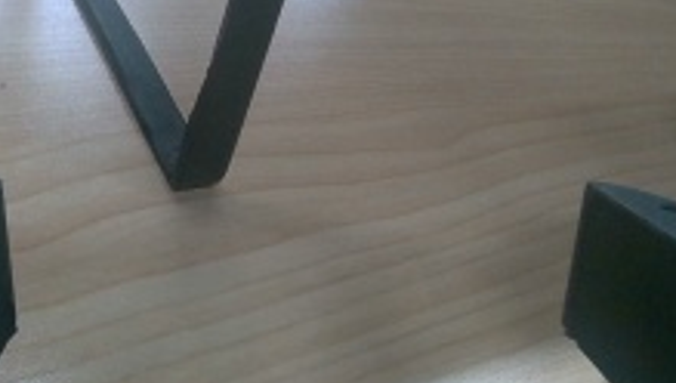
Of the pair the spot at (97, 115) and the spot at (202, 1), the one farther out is the spot at (202, 1).
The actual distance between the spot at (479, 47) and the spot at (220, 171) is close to fifteen centimetres.
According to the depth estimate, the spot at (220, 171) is seventeen centimetres from the camera.
